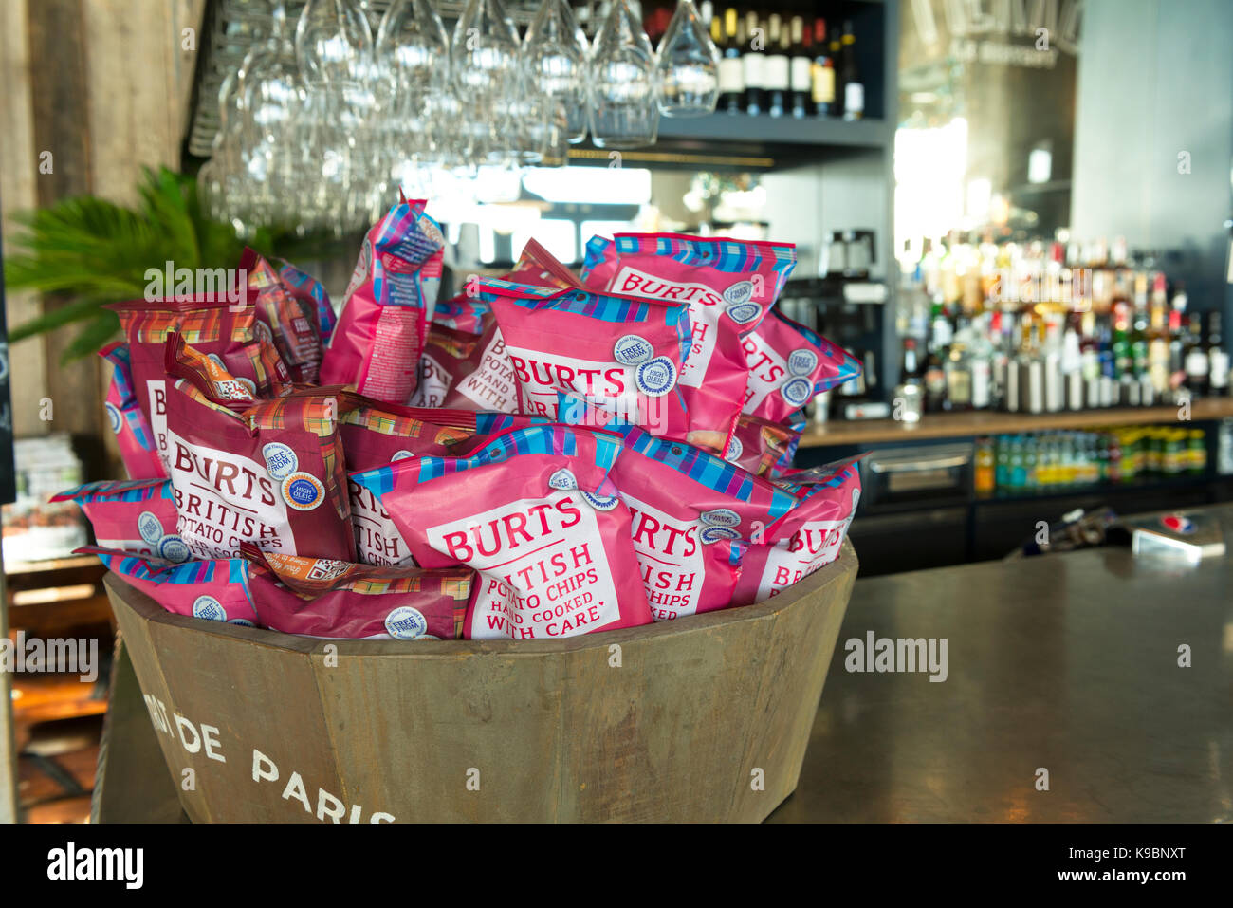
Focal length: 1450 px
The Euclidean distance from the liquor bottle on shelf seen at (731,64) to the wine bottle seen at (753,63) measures 0.2 feet.
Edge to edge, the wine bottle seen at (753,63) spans 0.2 feet.
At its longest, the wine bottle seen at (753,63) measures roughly 1.0 feet.
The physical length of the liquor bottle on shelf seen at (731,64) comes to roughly 1.0 feet.
